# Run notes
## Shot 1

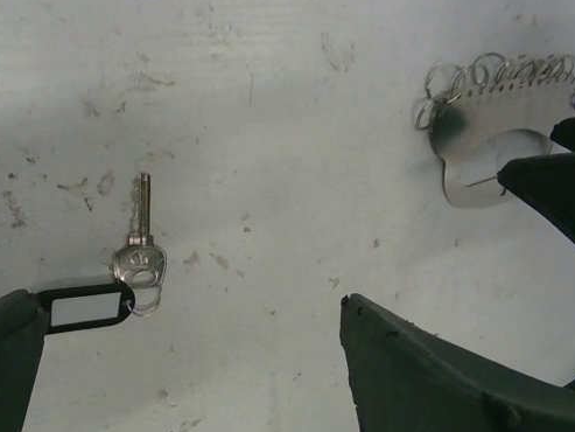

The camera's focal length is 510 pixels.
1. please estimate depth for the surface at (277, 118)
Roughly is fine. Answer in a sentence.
The surface at (277, 118) appears at a camera distance of 255 millimeters.
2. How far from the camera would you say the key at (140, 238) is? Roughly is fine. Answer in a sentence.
The distance from the camera to the key at (140, 238) is 218 millimeters.
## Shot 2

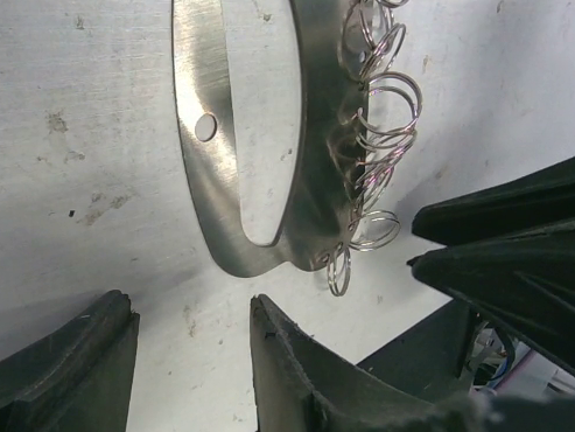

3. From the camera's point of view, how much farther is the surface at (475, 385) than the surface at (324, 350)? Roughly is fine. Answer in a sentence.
The depth of the surface at (475, 385) exceeds that of the surface at (324, 350) by 369 millimeters.
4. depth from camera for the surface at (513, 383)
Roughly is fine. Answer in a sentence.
The distance from the camera to the surface at (513, 383) comes out to 572 millimeters.
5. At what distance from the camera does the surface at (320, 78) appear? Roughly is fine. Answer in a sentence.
The image puts the surface at (320, 78) at a depth of 180 millimeters.
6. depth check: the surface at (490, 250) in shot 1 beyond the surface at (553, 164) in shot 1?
Yes.
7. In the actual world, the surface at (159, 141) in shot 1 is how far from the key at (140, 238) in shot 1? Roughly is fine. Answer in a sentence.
As the crow flies, the surface at (159, 141) in shot 1 to the key at (140, 238) in shot 1 is 44 millimeters.
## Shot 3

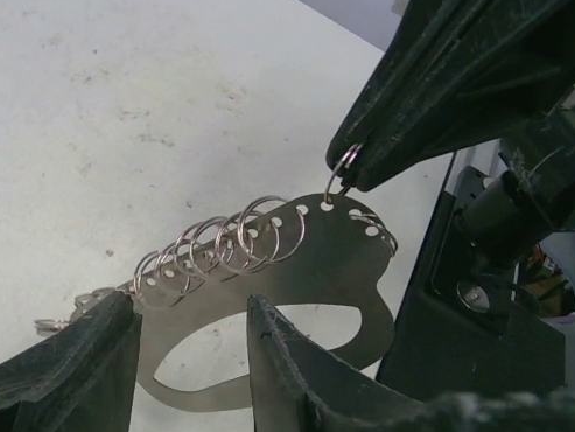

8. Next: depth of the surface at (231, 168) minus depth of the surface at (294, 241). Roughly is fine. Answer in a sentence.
The distance from the camera to the surface at (231, 168) exceeds that to the surface at (294, 241) by 244 millimeters.
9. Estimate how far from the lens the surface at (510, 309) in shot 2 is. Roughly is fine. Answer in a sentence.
The distance from the camera to the surface at (510, 309) in shot 2 is 218 millimeters.
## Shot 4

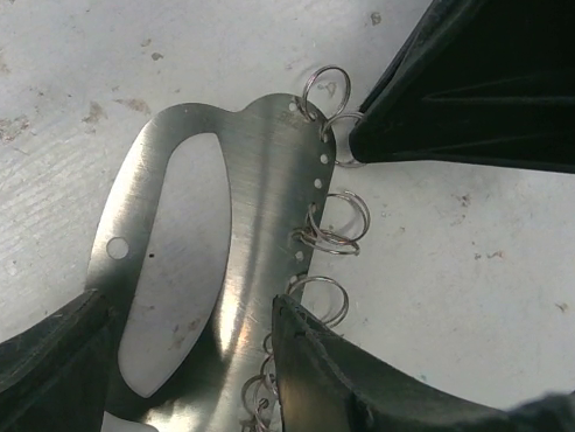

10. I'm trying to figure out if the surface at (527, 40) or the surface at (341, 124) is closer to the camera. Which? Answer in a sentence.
Measured from the camera, the closer of the surface at (527, 40) and the surface at (341, 124) is the surface at (527, 40).
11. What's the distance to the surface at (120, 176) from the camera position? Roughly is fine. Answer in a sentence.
From the lens, the surface at (120, 176) is about 183 millimeters away.
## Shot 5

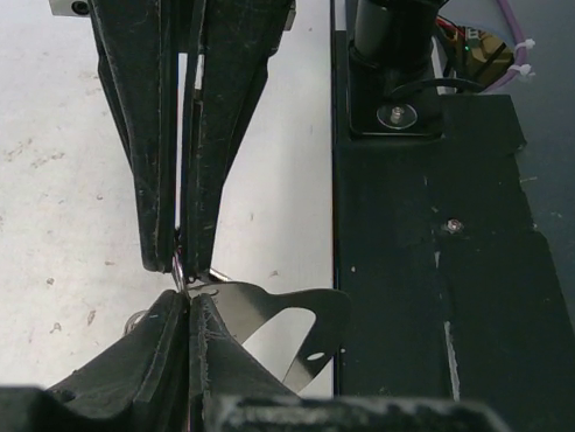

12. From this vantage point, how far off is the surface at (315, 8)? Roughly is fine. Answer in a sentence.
As far as I can tell, the surface at (315, 8) is 523 millimeters from the camera.
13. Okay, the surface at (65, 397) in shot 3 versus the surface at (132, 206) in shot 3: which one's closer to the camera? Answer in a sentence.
Checking the surface at (65, 397) in shot 3 against the surface at (132, 206) in shot 3, the one with less depth is the surface at (65, 397) in shot 3.
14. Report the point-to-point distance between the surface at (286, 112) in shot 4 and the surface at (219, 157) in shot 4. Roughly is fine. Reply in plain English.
Straight-line distance, the surface at (286, 112) in shot 4 to the surface at (219, 157) in shot 4: 33 millimeters.
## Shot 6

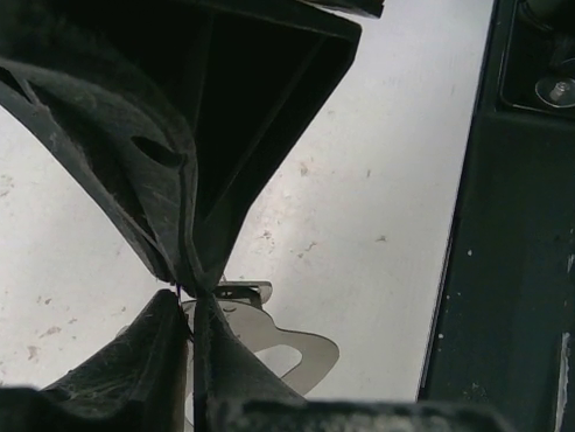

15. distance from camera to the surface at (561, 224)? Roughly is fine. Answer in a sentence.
In this image, the depth of the surface at (561, 224) is roughly 336 millimeters.
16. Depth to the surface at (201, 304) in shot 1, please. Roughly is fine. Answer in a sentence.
Measured from the camera, the surface at (201, 304) in shot 1 is 244 millimeters away.
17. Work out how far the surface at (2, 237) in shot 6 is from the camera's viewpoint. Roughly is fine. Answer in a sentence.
The surface at (2, 237) in shot 6 is at a depth of 318 millimeters.
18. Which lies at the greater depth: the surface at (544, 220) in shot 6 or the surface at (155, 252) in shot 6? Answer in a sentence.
Of the surface at (544, 220) in shot 6 and the surface at (155, 252) in shot 6, the one farther from the camera is the surface at (544, 220) in shot 6.
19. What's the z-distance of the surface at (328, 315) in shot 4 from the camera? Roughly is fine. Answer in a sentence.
Along the camera's viewing axis, the surface at (328, 315) in shot 4 is 211 millimeters out.
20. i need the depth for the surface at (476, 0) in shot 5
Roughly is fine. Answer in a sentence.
The surface at (476, 0) in shot 5 has a depth from the camera of 530 millimeters.
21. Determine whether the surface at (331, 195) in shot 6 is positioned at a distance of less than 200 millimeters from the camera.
No.
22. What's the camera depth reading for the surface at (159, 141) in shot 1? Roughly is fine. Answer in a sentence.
Seen from the camera, the surface at (159, 141) in shot 1 lies at a depth of 218 millimeters.
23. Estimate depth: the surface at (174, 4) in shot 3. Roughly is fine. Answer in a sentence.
The distance from the camera to the surface at (174, 4) in shot 3 comes out to 550 millimeters.
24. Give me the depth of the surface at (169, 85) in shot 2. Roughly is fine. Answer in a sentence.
The distance from the camera to the surface at (169, 85) in shot 2 is 135 millimeters.
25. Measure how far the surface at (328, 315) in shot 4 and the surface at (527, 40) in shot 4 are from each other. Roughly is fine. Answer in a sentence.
The segment joining the surface at (328, 315) in shot 4 and the surface at (527, 40) in shot 4 has a length of 118 millimeters.
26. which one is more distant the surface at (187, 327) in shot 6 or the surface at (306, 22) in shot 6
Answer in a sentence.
In terms of distance to the camera, between the surface at (187, 327) in shot 6 and the surface at (306, 22) in shot 6 the larger belongs to the surface at (187, 327) in shot 6.
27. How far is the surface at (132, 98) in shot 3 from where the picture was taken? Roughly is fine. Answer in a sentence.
The distance between the lens and the surface at (132, 98) in shot 3 is 425 millimeters.
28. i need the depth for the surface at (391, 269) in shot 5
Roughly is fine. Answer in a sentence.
The z-distance from the camera to the surface at (391, 269) in shot 5 is 344 millimeters.
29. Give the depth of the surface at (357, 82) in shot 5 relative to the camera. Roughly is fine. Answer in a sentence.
The estimated depth of the surface at (357, 82) in shot 5 from the camera is 442 millimeters.
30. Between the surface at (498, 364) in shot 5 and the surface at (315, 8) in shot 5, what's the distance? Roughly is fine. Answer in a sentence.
The distance from the surface at (498, 364) in shot 5 to the surface at (315, 8) in shot 5 is 375 millimeters.
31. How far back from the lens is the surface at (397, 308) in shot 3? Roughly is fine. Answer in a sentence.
The depth at the surface at (397, 308) in shot 3 is 401 millimeters.
